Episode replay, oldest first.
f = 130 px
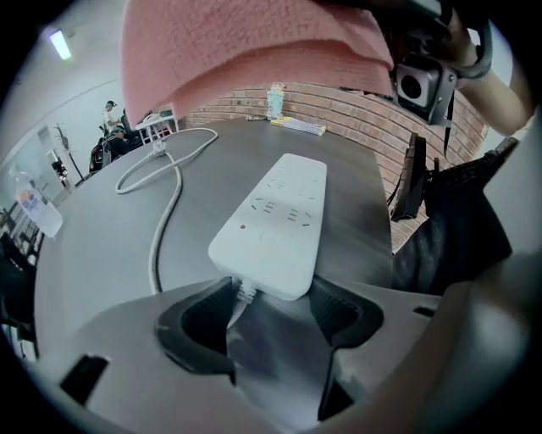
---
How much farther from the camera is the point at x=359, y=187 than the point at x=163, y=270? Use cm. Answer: Looks like 13.4 centimetres.
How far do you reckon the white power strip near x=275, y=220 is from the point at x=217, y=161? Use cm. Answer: About 21.8 centimetres apart.
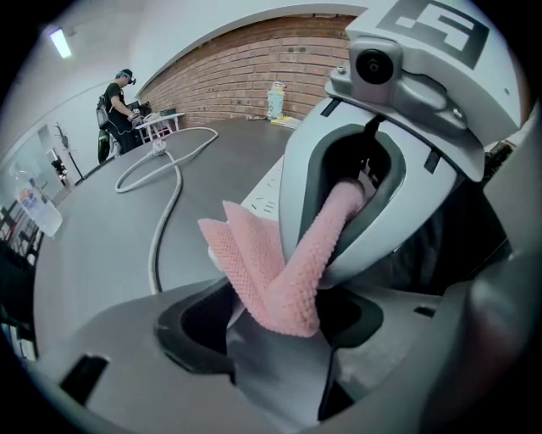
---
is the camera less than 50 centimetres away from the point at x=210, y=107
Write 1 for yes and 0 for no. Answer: 0
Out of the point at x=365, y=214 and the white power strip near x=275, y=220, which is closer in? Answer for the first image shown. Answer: The white power strip near x=275, y=220.
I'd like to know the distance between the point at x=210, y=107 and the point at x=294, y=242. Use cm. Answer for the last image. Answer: Around 152.8 centimetres, point to point.
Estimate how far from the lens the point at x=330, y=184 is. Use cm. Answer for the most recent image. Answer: The point at x=330, y=184 sits about 9.5 centimetres away.
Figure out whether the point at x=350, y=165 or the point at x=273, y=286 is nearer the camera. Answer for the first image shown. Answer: The point at x=273, y=286 is the nearer one.
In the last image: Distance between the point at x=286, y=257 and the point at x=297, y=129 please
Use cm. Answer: It comes to 10.2 centimetres.
